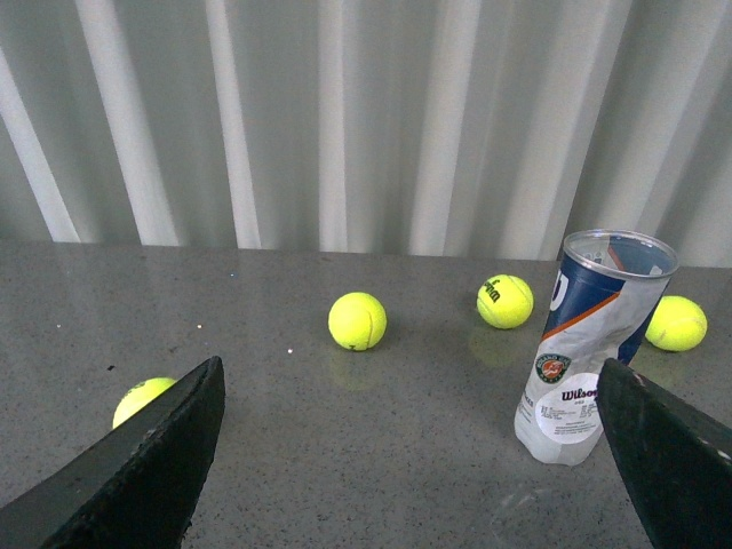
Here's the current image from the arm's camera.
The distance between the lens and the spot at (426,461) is 409 mm.
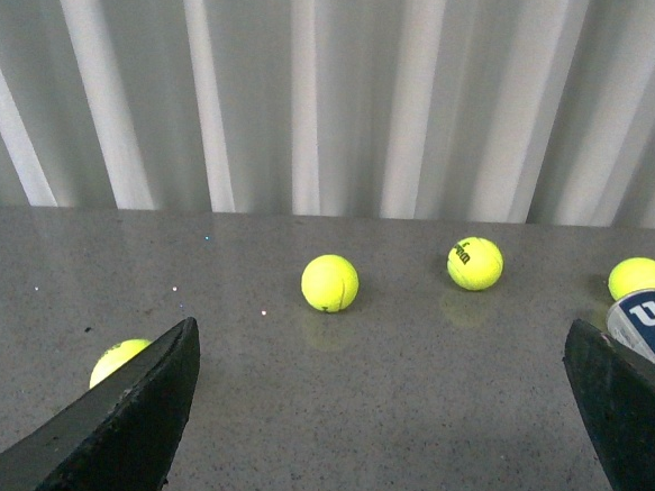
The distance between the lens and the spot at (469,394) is 438 mm.
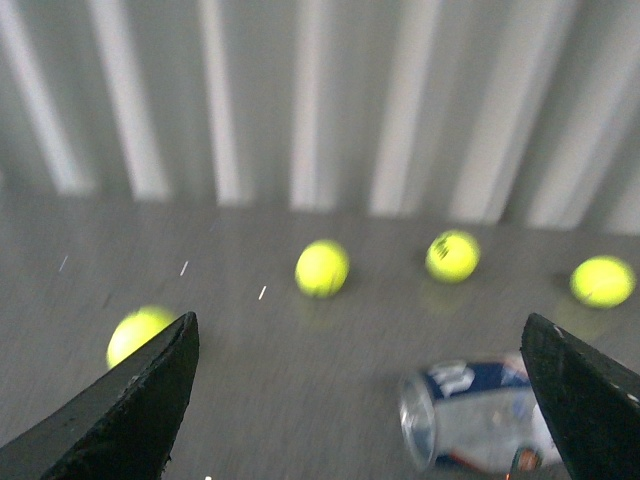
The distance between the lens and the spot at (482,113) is 646 mm.
